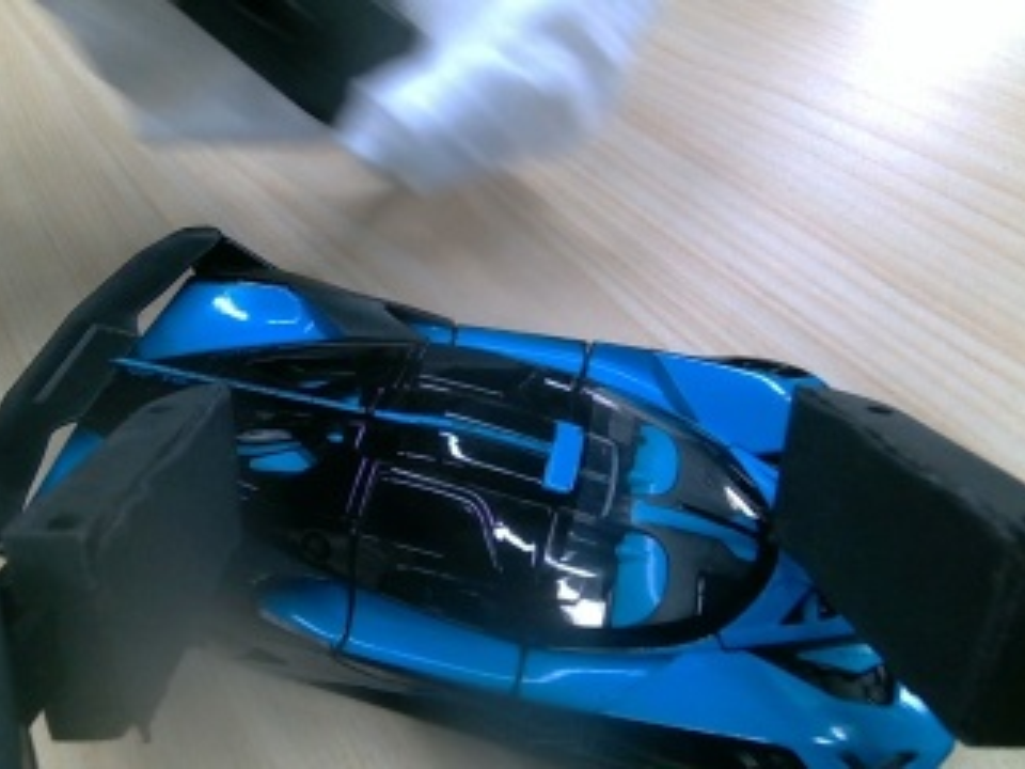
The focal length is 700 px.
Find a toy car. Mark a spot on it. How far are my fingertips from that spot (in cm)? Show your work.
Where the fingertips would meet: at (499, 424), depth ≈ 11.2 cm
Toy car: at (507, 485), depth ≈ 10.2 cm
Ahead = object depth - fingertip depth = 10.2 - 11.2 = -1.0 cm
Right of the fingertips ≈ 0.0 cm
Down from the fingertips ≈ 0.8 cm
Straight-line distance = √(ahead² + right² + down²) = √((-1.0)² + 0.0² + 0.8²) = 1.3 cm
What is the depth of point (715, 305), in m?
0.161
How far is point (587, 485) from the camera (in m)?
0.102
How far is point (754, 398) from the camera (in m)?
0.112
